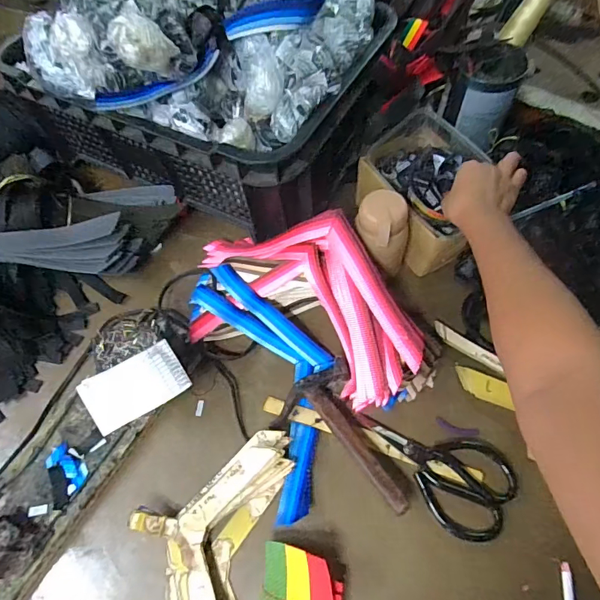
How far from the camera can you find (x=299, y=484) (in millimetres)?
490

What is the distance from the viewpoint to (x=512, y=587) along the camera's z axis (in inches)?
17.70

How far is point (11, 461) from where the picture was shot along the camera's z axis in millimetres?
519

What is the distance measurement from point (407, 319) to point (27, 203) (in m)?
0.541

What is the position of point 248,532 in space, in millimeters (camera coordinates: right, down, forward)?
(-57, 260, 487)

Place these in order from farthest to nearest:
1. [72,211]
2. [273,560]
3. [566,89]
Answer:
[566,89] → [72,211] → [273,560]

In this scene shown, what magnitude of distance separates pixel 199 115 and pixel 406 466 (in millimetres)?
491

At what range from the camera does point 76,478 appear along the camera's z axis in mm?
502

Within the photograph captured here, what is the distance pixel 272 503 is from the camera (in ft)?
1.637

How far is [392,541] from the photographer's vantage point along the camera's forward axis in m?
0.478

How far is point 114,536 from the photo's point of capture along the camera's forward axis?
0.491 m

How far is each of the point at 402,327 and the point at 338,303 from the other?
0.270 ft

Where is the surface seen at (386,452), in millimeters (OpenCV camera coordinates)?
(104, 183, 520)

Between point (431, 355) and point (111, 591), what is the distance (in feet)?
1.461

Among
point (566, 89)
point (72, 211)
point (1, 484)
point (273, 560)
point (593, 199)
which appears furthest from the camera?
point (566, 89)

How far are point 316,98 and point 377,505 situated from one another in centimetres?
48.2

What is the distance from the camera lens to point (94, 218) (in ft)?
2.008

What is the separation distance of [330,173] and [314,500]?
1.563 ft

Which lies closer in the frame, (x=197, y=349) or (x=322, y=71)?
(x=322, y=71)

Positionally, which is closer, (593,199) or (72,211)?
(593,199)

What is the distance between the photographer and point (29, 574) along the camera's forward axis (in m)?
0.466

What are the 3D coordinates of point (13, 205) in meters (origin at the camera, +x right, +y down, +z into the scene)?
(-0.394, -0.130, 0.597)

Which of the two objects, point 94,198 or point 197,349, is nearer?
point 197,349
